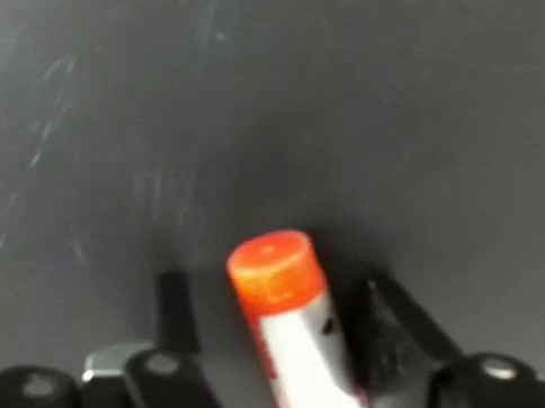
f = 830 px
If I'm looking through this camera, how far away is the marker at [310, 381]? Give it in centimetres.
Answer:
16.4
Based on this photo, what's the distance between the spot at pixel [250, 126] and the marker at [310, 381]? Give it in centimetres.
Answer:
5.1
i need the depth for the spot at pixel [250, 126]
Give it in centimetres.
Answer:
15.9
